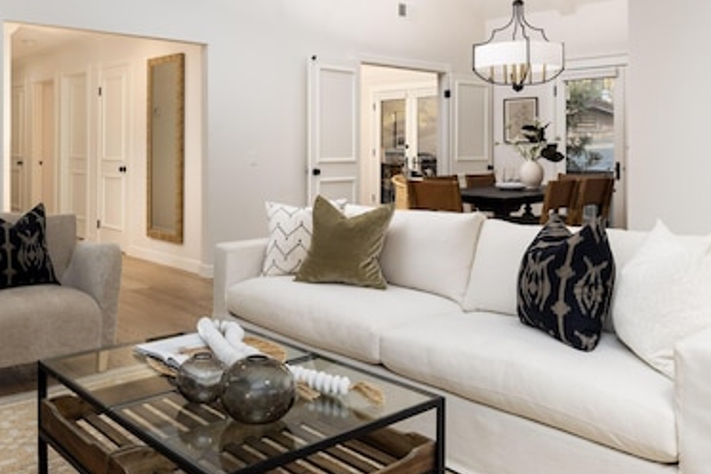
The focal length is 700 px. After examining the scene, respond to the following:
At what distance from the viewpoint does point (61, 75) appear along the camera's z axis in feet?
27.5

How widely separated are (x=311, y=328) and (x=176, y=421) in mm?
1189

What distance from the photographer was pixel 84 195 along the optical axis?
319 inches

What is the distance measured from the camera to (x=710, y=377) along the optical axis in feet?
6.14

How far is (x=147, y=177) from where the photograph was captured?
6957 millimetres

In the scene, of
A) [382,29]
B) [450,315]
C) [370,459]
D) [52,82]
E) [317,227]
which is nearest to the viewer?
[370,459]

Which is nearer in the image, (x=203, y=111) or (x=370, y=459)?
(x=370, y=459)

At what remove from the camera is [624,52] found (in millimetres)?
7724

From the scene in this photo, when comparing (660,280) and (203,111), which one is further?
(203,111)

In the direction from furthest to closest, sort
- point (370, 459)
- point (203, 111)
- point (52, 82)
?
point (52, 82) → point (203, 111) → point (370, 459)

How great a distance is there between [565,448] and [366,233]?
136 centimetres

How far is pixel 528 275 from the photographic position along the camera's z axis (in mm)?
2579

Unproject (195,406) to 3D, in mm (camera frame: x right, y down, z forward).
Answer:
(-442, 464, 1933)

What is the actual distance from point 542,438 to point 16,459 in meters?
1.78

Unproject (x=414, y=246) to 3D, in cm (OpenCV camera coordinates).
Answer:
(26, 4, 327)

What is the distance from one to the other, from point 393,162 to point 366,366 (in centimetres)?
823

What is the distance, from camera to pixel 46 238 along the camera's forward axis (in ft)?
11.3

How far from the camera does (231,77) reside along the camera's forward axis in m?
5.94

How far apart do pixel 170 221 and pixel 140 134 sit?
1.10 meters

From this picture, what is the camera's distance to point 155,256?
6881 mm

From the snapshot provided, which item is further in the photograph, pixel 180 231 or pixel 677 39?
pixel 180 231

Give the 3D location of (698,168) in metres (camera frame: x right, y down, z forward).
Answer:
(1.59, -0.33, 3.48)

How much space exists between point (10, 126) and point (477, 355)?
30.2 ft
